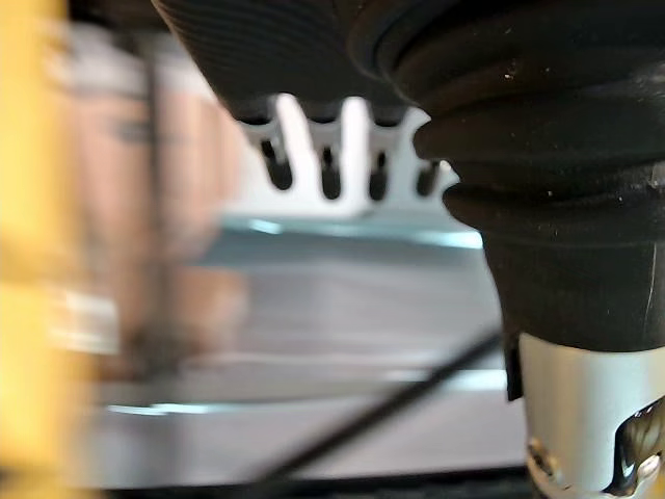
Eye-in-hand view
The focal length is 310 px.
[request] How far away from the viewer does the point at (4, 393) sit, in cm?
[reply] 13.7 cm
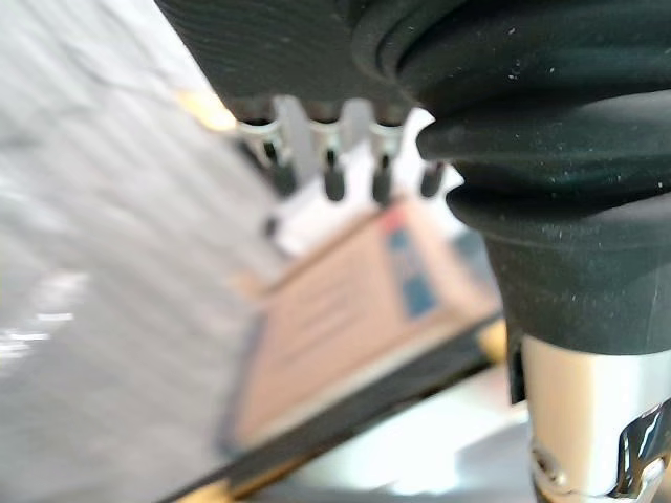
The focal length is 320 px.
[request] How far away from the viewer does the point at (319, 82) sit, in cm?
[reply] 7.7 cm
